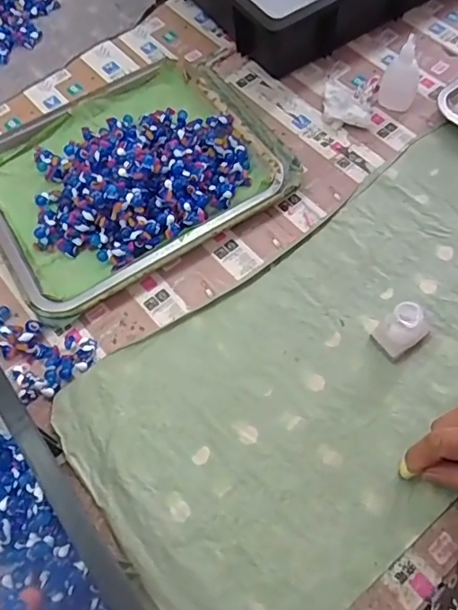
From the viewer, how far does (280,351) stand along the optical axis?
0.505 metres

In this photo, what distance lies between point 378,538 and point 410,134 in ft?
1.510

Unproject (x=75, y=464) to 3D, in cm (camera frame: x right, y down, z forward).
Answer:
(-14.0, 14.6, 47.1)

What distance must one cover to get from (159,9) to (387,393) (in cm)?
64.9

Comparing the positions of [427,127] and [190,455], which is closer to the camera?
[190,455]

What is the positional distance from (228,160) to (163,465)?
0.346m

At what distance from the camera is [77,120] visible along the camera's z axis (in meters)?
0.642

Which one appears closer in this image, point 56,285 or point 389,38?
point 56,285

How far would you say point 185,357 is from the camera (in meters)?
0.512

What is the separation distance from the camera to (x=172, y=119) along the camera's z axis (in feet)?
2.034

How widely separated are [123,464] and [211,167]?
1.084ft

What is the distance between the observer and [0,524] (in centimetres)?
43.0

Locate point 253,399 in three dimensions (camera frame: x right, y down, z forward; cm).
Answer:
(2.3, 9.1, 48.5)

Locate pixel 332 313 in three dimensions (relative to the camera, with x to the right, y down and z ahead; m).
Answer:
(0.106, 0.009, 0.518)

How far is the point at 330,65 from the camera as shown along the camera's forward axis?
0.676 meters

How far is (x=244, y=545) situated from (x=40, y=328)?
0.292 metres

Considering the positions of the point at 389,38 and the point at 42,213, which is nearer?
the point at 42,213

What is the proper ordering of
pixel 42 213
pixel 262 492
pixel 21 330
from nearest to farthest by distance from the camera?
pixel 262 492 → pixel 21 330 → pixel 42 213

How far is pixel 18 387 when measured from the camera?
0.506m

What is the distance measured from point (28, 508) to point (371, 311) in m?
0.364

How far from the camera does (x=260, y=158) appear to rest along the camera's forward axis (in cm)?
59.3

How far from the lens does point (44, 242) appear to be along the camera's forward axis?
56.9 cm

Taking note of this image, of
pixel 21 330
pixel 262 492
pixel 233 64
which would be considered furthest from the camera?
pixel 233 64
